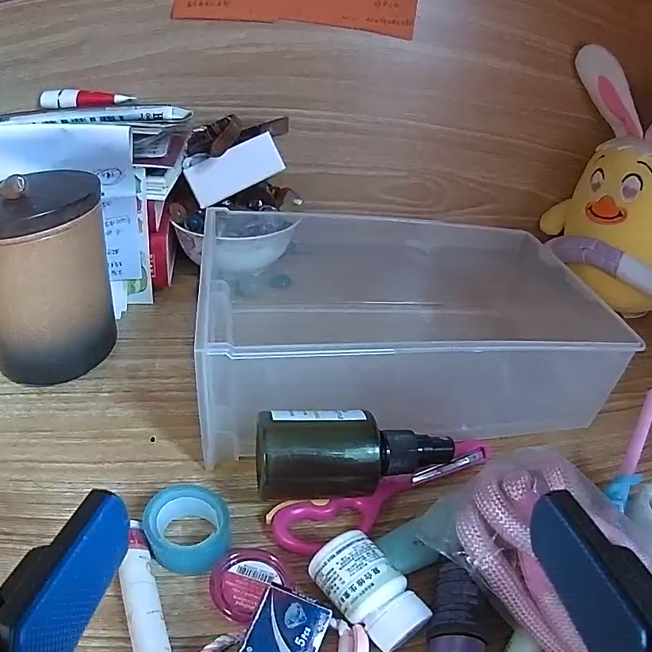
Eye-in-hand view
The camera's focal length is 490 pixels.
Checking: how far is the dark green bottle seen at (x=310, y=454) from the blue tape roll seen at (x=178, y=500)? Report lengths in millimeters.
66
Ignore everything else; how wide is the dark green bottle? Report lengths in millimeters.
38
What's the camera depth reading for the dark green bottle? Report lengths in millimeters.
202
